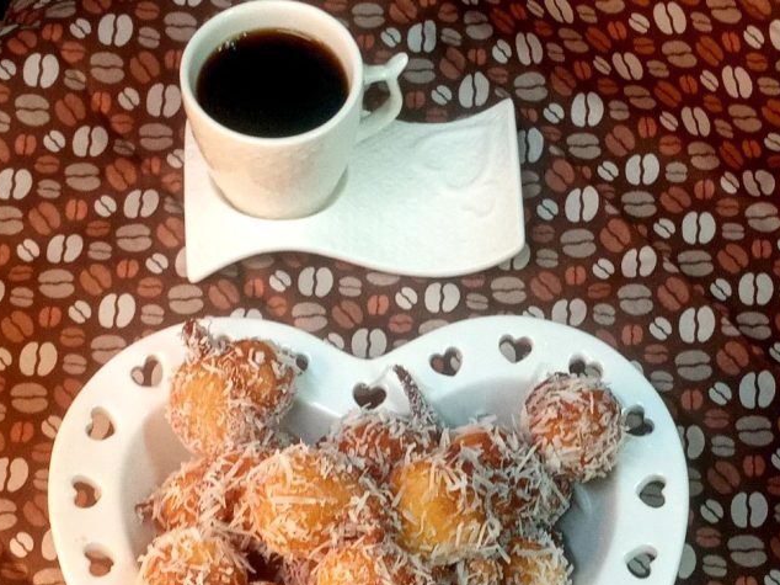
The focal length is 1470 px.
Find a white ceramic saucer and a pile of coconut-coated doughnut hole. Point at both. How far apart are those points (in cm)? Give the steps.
White ceramic saucer: pixel (386, 203), depth ≈ 61.5 cm
Pile of coconut-coated doughnut hole: pixel (364, 547), depth ≈ 45.3 cm
Gap in the image plane ≈ 13.3 cm
Depth gap = 61.5 - 45.3 = 16.2 cm
Straight-line distance = sqrt(gap in the image plane^2 + depth gap^2) = sqrt(13.3^2 + 16.2^2) = 21.0 cm
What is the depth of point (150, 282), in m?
0.61
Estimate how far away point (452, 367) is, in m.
0.55
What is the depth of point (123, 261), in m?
0.61
